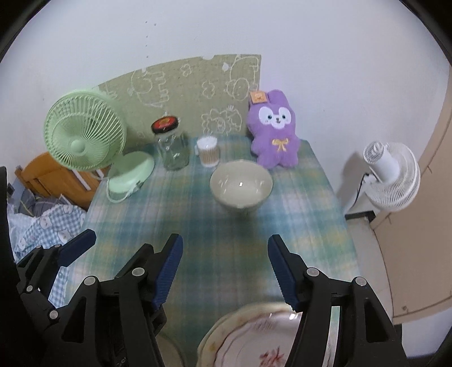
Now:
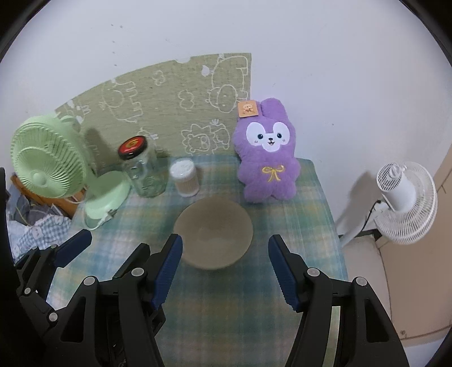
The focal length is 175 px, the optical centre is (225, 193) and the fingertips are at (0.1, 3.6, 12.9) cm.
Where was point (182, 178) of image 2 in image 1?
[208, 149]
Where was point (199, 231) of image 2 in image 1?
[226, 185]
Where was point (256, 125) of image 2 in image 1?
[266, 109]
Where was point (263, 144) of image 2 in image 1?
[272, 123]
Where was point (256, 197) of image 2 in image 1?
[267, 164]
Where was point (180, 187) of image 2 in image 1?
[204, 159]
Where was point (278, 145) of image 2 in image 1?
[283, 123]
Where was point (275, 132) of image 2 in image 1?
[281, 114]
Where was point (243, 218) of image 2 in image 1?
[263, 173]
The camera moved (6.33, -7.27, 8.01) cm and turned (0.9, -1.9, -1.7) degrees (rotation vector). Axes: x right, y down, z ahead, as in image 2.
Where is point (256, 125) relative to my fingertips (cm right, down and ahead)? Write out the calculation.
Same point in image 1: (266, 109)
Lens distortion: too large to triangulate
Depth by eye: about 32.1 cm
Right of the camera: about 6.1 cm
Down from the camera: about -13.4 cm
From the fingertips = (right, down, depth) - fingertips = (6.1, -13.4, 32.1) - (0.1, 3.6, 12.9) = (6.0, -17.0, 19.2) cm
Between the fingers? no
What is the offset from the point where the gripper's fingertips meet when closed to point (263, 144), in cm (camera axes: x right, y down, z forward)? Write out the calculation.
Same point in image 1: (272, 123)
Lens distortion: too large to triangulate
Depth by eye: about 32.0 cm
Right of the camera: about 7.4 cm
Down from the camera: about -9.4 cm
From the fingertips = (right, down, depth) - fingertips = (7.4, -9.4, 32.0) - (0.1, 3.6, 12.9) = (7.3, -13.0, 19.1) cm
Between the fingers? no
